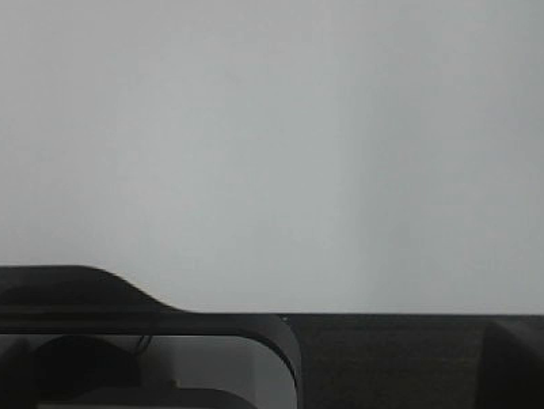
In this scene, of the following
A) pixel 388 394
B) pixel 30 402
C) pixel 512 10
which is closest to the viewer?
pixel 30 402

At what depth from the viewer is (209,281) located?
0.316m

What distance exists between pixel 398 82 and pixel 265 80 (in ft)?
0.191

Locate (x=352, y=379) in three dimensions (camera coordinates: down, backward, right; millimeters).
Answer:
(295, -1152, 134)

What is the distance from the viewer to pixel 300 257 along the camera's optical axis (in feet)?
1.019

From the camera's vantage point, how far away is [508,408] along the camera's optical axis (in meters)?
0.110

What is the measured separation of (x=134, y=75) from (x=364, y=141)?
0.356 ft

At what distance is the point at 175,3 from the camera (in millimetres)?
304

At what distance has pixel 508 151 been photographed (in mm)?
298

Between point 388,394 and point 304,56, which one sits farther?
point 388,394

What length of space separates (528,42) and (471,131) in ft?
0.140

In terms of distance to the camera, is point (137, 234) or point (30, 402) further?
point (137, 234)

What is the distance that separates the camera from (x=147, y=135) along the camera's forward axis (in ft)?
1.021

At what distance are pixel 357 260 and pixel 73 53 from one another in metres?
0.161

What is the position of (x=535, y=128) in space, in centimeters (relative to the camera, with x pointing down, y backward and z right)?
(-3.2, -29.6, 11.2)

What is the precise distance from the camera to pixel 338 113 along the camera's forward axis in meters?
0.303

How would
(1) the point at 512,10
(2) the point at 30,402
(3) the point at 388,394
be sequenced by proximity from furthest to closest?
(3) the point at 388,394 → (1) the point at 512,10 → (2) the point at 30,402

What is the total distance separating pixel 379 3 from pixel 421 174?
0.076 metres

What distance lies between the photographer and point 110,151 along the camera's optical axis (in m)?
0.314

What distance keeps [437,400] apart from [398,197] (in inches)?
36.54

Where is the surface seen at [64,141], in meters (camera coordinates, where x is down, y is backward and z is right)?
(-0.029, -0.315, -0.097)

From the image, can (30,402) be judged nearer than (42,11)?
Yes

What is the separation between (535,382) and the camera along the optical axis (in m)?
0.100
